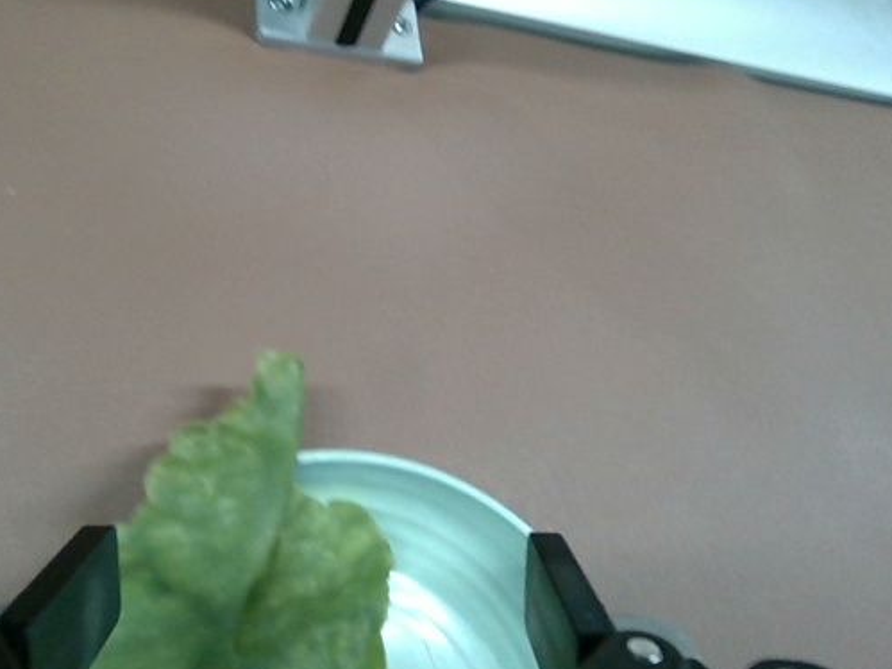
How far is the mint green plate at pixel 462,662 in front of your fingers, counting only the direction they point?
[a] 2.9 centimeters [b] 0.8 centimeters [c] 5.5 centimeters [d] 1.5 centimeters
c
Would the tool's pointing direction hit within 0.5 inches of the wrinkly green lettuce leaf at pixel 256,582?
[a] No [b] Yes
a
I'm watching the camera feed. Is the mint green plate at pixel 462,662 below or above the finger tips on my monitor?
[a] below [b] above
a
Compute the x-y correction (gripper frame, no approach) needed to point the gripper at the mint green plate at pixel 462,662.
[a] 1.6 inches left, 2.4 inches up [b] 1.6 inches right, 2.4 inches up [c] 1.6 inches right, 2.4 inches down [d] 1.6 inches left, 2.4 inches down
c
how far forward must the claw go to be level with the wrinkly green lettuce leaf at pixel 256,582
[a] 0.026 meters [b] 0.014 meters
a
